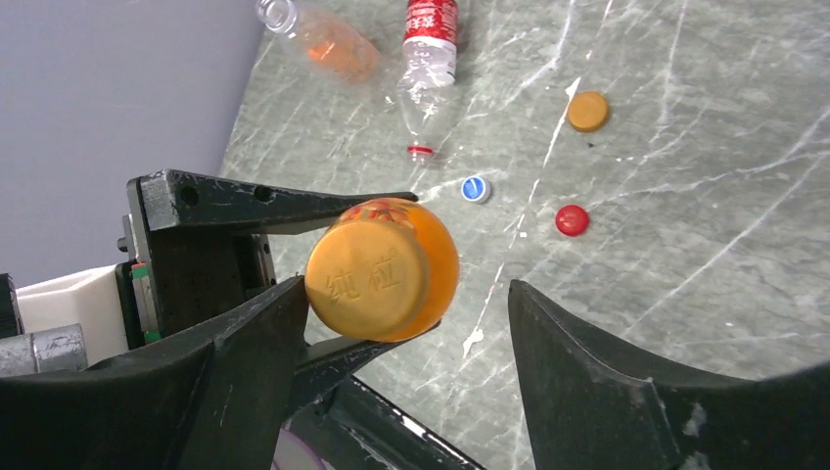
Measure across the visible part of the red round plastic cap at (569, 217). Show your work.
True size ~ 3.1 cm
Endpoints: (561, 209), (583, 231)
Apparent size = sqrt((583 - 561)**2 + (231 - 209)**2) = 31 px
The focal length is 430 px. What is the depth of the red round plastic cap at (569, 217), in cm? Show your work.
Distance from the camera = focal length * true size / apparent size = 430 * 3.1 / 31 = 43.0 cm
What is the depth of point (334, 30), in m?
0.48
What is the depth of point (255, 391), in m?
0.10
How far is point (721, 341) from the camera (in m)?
0.38
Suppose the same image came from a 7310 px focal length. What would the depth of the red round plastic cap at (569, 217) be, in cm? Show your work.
Distance from the camera = focal length * true size / apparent size = 7310 * 3.1 / 31 = 731.0 cm
